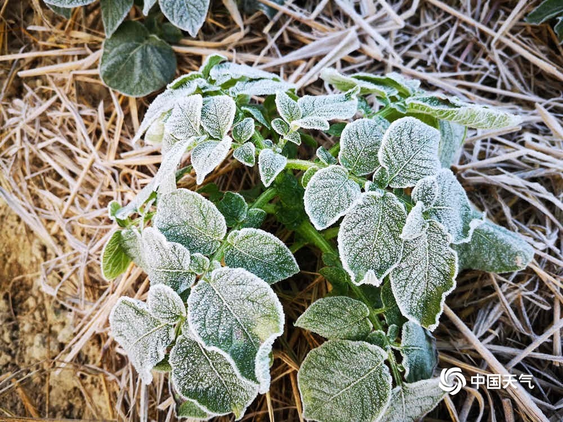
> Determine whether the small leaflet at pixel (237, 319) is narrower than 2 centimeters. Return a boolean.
false
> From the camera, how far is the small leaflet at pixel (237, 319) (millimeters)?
Maybe 344 millimeters.
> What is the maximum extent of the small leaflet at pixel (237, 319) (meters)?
I make the small leaflet at pixel (237, 319) about 0.060 meters.
